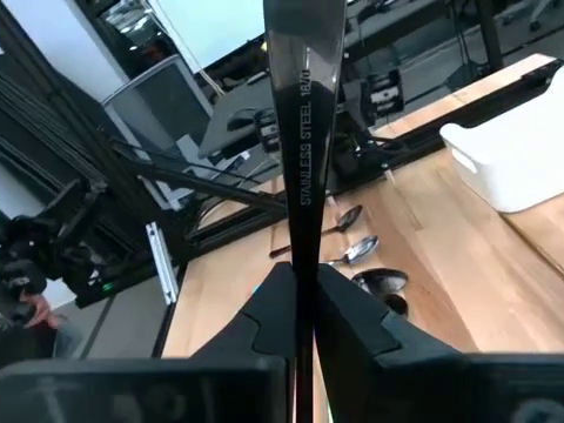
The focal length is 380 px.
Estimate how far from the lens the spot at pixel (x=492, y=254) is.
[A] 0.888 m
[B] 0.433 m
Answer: [B] 0.433 m
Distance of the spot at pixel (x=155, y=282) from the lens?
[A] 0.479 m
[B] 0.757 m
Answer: [B] 0.757 m
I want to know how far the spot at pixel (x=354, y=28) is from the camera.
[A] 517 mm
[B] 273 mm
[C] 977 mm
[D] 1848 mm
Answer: [C] 977 mm
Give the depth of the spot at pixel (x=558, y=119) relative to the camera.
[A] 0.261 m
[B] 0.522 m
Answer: [B] 0.522 m
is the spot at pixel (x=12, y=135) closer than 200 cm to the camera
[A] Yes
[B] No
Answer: [B] No
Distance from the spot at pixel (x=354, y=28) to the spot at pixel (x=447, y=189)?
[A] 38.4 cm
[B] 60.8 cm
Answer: [B] 60.8 cm
